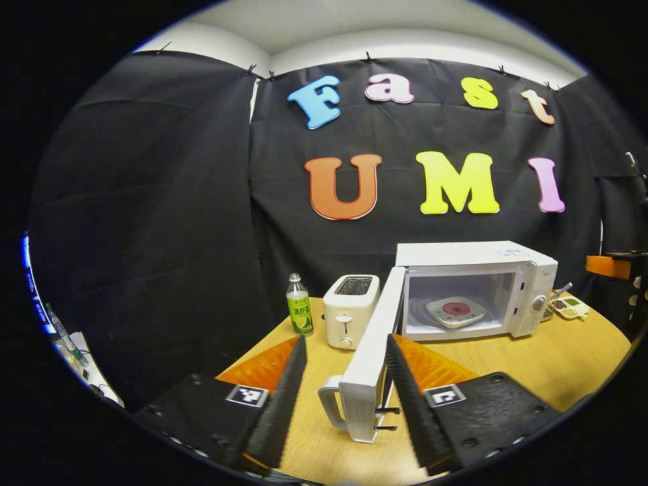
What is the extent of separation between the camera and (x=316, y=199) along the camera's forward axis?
0.84m

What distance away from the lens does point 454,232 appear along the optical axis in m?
0.73

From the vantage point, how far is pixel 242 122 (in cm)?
75.2

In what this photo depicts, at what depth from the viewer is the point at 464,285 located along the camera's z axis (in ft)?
1.95

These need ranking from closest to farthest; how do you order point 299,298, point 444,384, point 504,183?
point 444,384 → point 299,298 → point 504,183

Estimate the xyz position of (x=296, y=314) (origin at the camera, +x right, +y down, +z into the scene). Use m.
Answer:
(-0.075, 0.210, 0.529)

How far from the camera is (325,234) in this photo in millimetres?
847

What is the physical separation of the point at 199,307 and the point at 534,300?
1.05 metres

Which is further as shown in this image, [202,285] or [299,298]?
[202,285]

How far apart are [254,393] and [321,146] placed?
91.6 cm

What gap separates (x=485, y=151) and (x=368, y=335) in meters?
0.94

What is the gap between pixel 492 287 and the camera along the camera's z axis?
459 mm

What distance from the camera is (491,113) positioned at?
0.58 metres

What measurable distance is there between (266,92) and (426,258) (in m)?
1.09

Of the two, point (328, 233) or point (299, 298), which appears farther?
point (328, 233)

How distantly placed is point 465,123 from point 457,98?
0.534ft

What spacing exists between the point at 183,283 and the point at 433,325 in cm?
81.9

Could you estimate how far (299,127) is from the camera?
820 mm

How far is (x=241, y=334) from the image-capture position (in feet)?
2.65

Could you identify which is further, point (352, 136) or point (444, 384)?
point (352, 136)

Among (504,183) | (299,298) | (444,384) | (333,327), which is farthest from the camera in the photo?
(504,183)

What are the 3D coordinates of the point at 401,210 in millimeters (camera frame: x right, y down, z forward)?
(294, -145, 780)

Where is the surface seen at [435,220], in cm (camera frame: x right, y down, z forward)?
(42.9, -10.2, 74.9)
